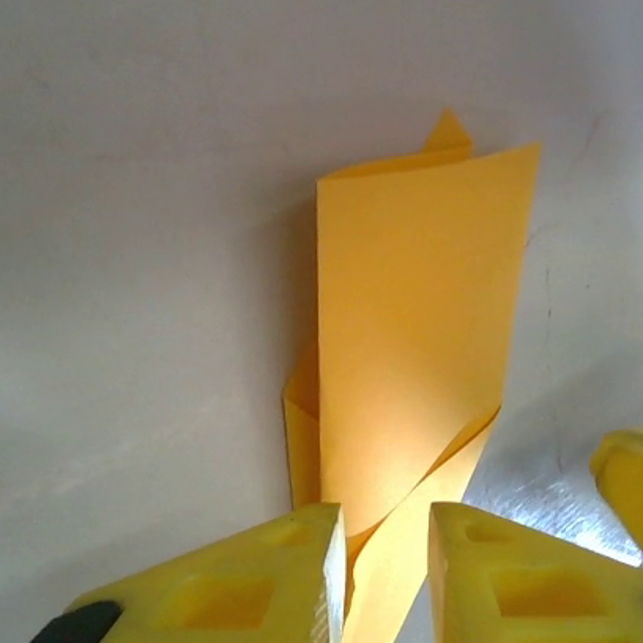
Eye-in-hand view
<question>lateral delta fingertips to the sheet at [415, 320]
In meters, please.</question>
<answer>Right: 0.009 m</answer>
<question>Moving forward 0.2 m along where it's aimed, does the hand stay short of the sheet at [415, 320]?</question>
<answer>No</answer>
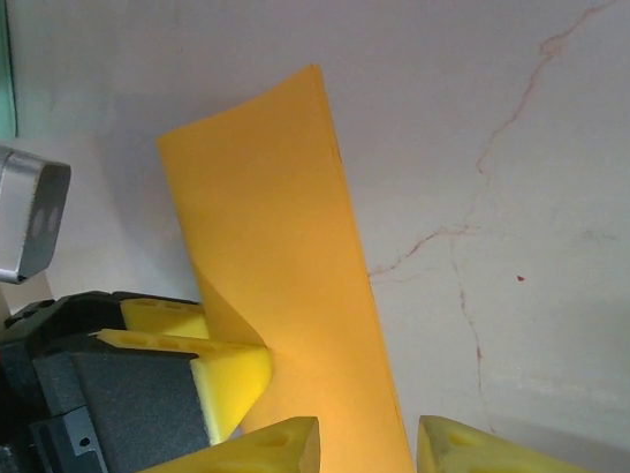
<question>lateral delta fingertips to the sheet at [303, 265]
In meters, please.</question>
<answer>Left: 0.024 m</answer>
<question>Moving forward 0.2 m along where it's aimed, does the hand stay short of the sheet at [303, 265]?</question>
<answer>No</answer>
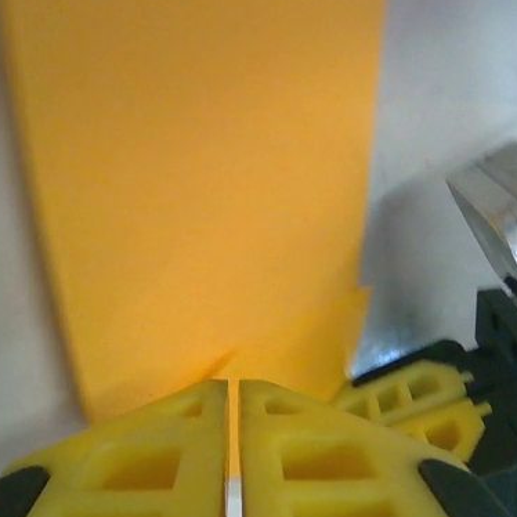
<question>lateral delta fingertips to the paper at [196, 137]
In meters, please.</question>
<answer>Left: 0.008 m</answer>
<question>Moving forward 0.02 m along where it's aimed, does the hand stay short of the paper at [196, 137]?</question>
<answer>Yes</answer>
